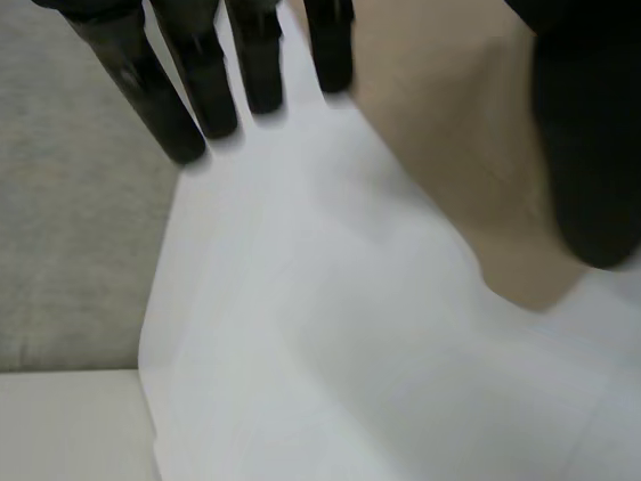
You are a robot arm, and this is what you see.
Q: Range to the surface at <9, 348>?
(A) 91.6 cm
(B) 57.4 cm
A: B
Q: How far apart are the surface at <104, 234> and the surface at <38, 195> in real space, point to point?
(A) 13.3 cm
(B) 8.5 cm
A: B
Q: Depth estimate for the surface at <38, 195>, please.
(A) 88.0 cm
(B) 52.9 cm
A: B
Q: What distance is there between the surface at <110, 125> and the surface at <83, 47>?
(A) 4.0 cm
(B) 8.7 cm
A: B
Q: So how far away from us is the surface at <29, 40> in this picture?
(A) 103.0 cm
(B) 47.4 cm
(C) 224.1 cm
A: B
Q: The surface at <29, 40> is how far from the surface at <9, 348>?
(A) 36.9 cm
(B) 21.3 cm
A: A
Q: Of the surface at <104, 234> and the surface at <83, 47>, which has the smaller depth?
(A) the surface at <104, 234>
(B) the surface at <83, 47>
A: B
